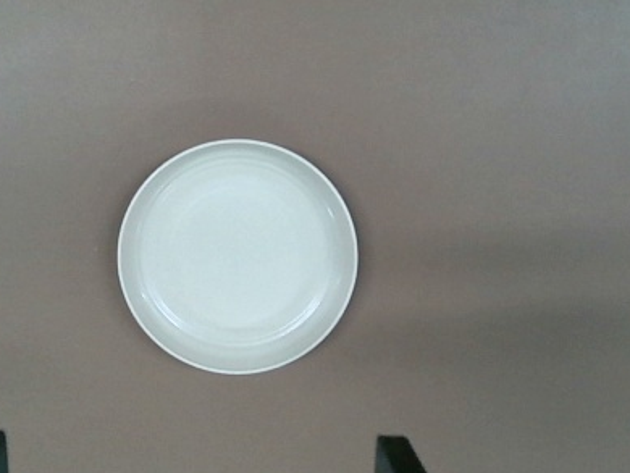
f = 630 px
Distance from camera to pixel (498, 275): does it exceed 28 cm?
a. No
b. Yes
b. Yes

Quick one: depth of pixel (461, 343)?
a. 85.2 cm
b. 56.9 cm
b. 56.9 cm

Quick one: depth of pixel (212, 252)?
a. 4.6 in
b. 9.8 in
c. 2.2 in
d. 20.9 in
d. 20.9 in

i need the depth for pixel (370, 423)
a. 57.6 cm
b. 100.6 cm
a. 57.6 cm

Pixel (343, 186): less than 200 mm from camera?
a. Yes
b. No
b. No

